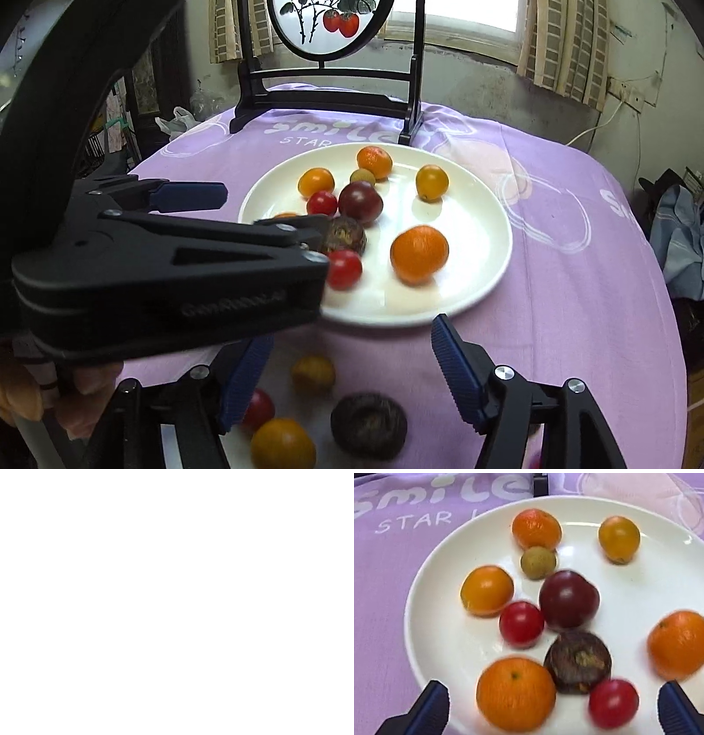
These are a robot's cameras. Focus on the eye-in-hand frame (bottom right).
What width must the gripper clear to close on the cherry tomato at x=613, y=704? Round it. around 3 centimetres
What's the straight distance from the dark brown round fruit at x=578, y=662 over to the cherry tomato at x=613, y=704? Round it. around 3 centimetres
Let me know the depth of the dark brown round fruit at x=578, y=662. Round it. around 19 centimetres
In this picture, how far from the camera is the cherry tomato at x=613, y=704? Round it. around 17 centimetres
